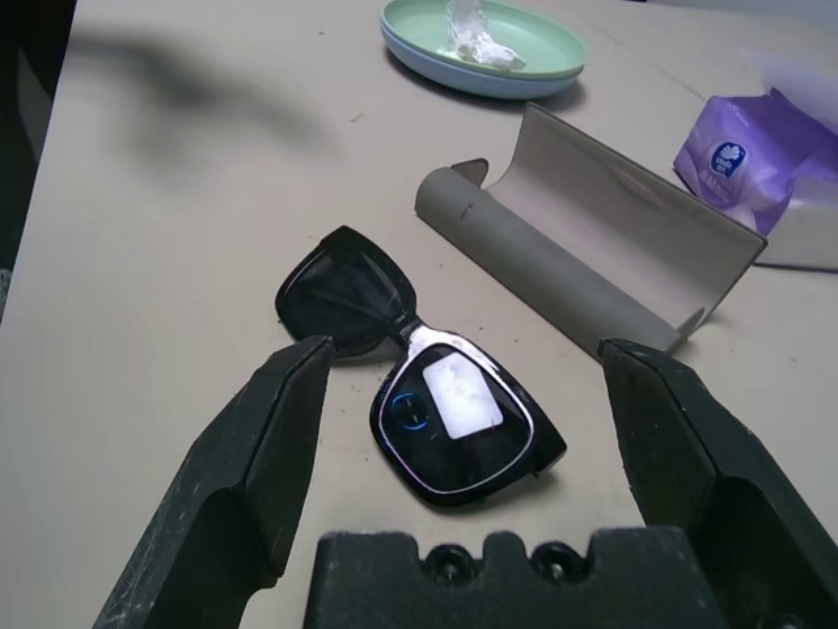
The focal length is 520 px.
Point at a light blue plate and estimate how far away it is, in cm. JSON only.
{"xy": [492, 85], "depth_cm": 40.1}
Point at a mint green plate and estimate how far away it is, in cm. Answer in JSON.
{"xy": [554, 53], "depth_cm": 49.0}
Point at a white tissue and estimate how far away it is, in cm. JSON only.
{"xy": [469, 39], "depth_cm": 40.8}
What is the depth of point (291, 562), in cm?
14.8
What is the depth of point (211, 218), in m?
0.250
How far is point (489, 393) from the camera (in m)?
0.182
